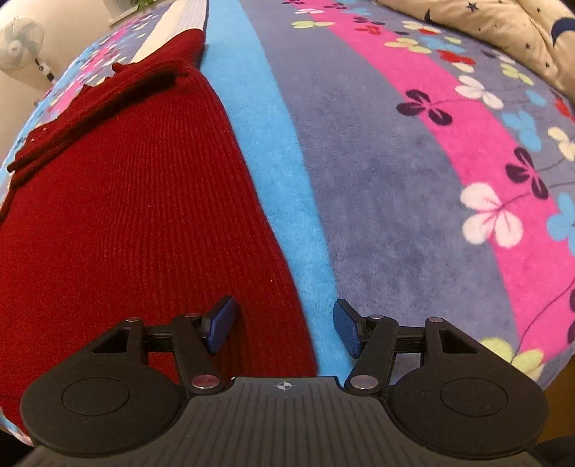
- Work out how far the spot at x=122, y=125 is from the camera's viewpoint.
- From the lens, the spot at x=122, y=125 is about 28.1 centimeters away.
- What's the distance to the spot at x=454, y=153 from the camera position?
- From where the picture was taken, the spot at x=454, y=153 is about 19.6 centimeters away.
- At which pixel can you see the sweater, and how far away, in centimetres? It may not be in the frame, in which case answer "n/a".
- x=125, y=215, 20.6 centimeters
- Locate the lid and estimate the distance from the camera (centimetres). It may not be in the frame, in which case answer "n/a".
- n/a
